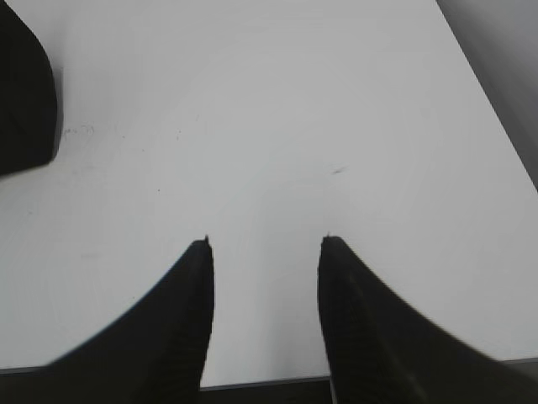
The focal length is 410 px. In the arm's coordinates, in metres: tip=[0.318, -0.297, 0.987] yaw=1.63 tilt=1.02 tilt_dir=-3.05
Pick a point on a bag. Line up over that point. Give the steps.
Bag: at (25, 101)
Where the gripper would land: (279, 386)
Offset right in the picture ≈ -0.228 m
Offset up in the picture ≈ 0.241 m
Picture right, in the arm's axes = (cos(yaw), sin(yaw)) = (cos(1.63), sin(1.63)) = (-0.059, 0.998)
Picture up, in the arm's axes = (-sin(yaw), cos(yaw)) = (-0.998, -0.059)
Move = offset right × picture right + offset up × picture up = -0.228 × (-0.059, 0.998) + 0.241 × (-0.998, -0.059) = (-0.227, -0.242) m
Target = tip + move = (0.318, -0.297) + (-0.227, -0.242) = (0.091, -0.539) m
Length of the move = √((-0.227)² + (-0.242)²) = 0.332 m
Already lined up (within 0.02 m)? 0.332 ≥ 0.02, so no
